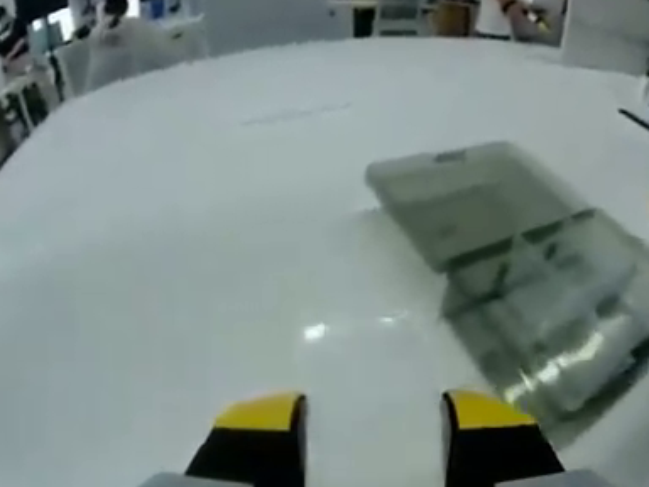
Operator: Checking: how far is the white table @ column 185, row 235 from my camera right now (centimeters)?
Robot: The depth is 31.5cm.
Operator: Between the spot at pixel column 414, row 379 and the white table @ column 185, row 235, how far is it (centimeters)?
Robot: My estimate is 23.4cm.
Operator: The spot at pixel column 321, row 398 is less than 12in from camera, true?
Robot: Yes
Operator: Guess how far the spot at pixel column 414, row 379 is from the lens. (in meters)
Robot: 0.199m or so.
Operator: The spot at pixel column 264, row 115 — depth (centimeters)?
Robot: That's 51.8cm.
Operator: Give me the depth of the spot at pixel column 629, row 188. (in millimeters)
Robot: Its depth is about 336mm.
